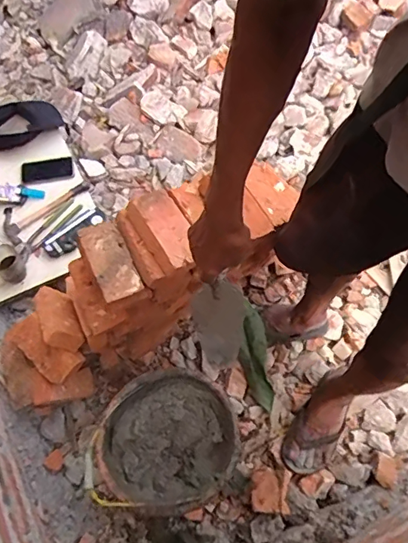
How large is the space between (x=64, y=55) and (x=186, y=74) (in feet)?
1.386

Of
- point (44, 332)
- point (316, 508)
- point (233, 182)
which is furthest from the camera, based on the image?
point (316, 508)

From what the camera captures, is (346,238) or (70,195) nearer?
(346,238)

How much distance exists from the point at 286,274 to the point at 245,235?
671 millimetres

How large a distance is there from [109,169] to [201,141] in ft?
0.955

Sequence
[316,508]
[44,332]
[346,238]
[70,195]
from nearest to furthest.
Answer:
[346,238], [44,332], [316,508], [70,195]

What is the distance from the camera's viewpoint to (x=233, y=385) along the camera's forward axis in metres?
1.139

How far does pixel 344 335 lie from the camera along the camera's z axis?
3.966 ft

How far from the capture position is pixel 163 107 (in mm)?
1447

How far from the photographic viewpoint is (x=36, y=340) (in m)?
0.956

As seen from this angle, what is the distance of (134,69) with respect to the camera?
1511mm

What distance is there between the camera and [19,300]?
3.833 ft

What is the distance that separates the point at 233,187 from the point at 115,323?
1.473ft

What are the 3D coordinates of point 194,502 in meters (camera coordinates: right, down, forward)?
(-0.020, 0.427, 0.875)

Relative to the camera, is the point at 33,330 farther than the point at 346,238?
Yes

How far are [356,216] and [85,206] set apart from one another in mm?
755

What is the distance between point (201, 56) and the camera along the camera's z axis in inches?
61.25

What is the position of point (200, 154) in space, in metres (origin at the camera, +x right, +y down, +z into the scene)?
(-0.013, -0.359, 1.391)

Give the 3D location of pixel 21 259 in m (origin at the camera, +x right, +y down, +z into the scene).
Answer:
(-0.461, -0.033, 1.136)

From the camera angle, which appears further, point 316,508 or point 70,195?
point 70,195

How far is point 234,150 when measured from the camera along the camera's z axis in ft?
1.634

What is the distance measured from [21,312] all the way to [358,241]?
0.865 m

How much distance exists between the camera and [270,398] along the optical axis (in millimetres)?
1149
